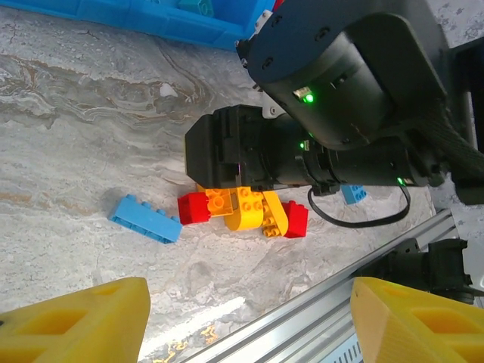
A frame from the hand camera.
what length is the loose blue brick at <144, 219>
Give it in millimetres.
around 63 millimeters
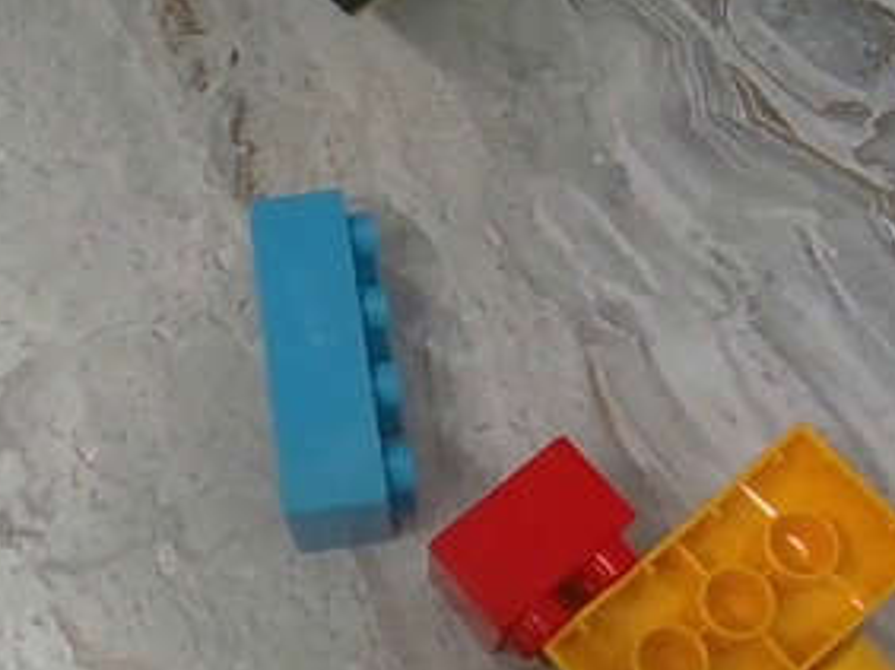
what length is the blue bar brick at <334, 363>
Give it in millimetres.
around 68 millimeters
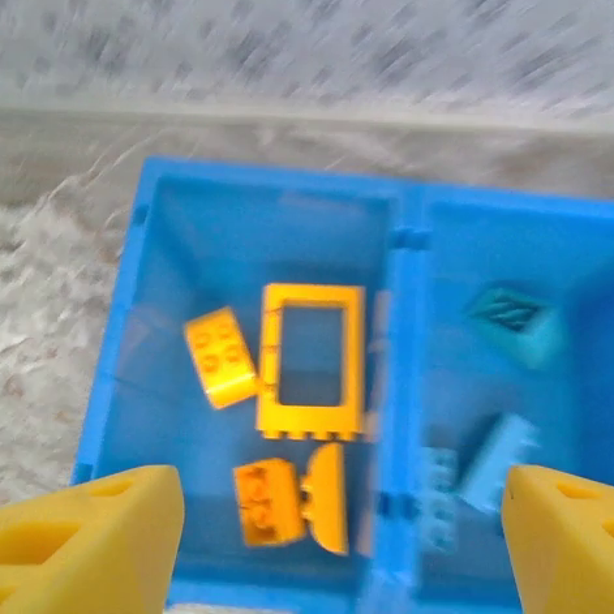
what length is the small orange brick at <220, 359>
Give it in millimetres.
around 59 millimeters
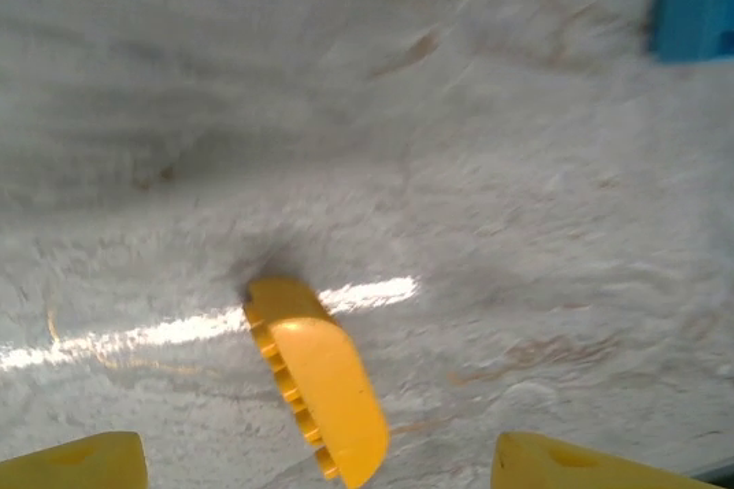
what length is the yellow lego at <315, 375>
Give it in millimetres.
around 67 millimeters
